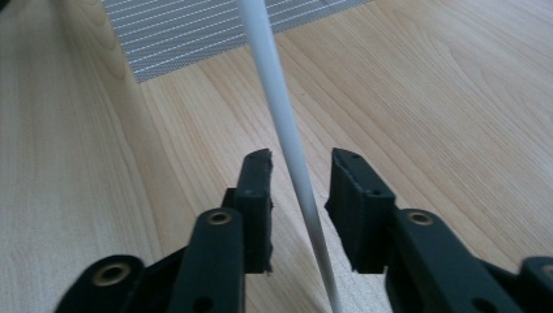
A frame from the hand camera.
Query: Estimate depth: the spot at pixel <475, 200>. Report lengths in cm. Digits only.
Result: 15.2
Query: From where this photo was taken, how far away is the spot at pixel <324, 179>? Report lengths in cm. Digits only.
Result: 15.9
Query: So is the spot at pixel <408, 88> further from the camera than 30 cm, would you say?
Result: No.
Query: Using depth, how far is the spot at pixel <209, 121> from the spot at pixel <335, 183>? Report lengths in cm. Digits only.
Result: 11.1
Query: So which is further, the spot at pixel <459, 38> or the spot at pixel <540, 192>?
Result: spot at pixel <459, 38>
